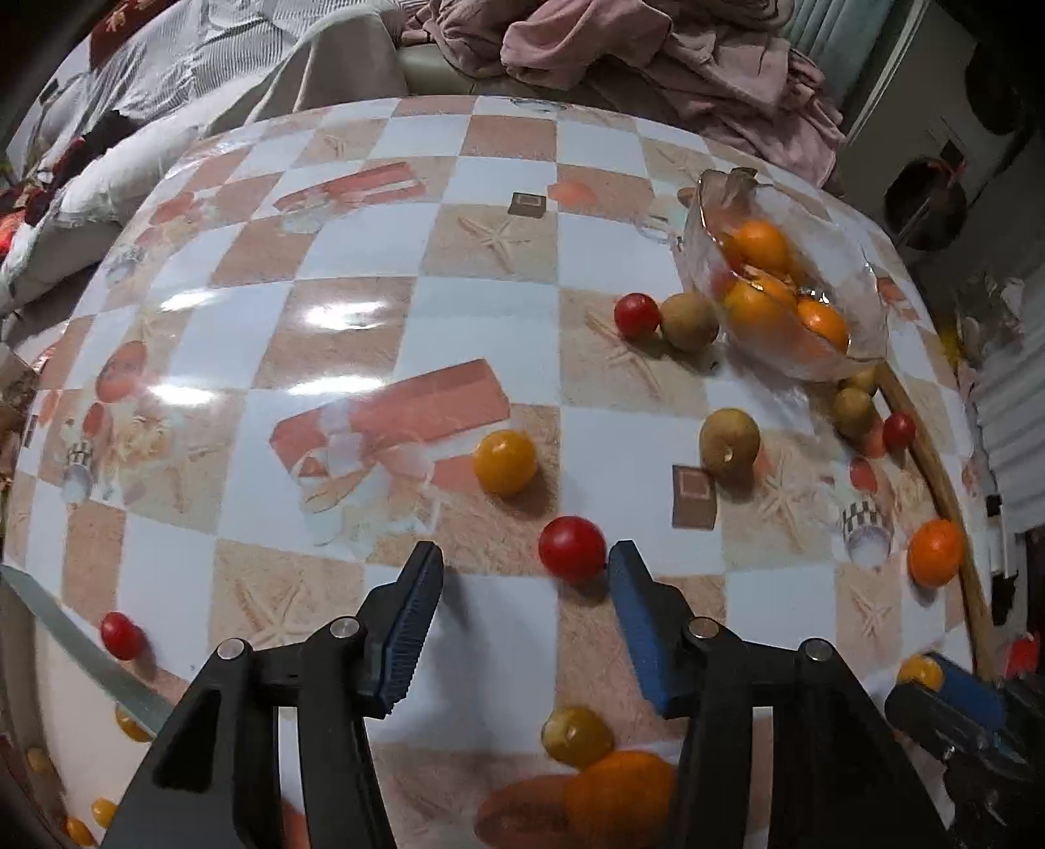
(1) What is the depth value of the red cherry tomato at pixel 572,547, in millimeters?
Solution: 120mm
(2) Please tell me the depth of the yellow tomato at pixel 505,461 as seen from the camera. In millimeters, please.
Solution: 127mm
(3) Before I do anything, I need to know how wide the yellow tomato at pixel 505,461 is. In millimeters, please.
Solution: 22mm
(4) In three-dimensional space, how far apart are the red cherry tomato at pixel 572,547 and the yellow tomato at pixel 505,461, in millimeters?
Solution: 34mm
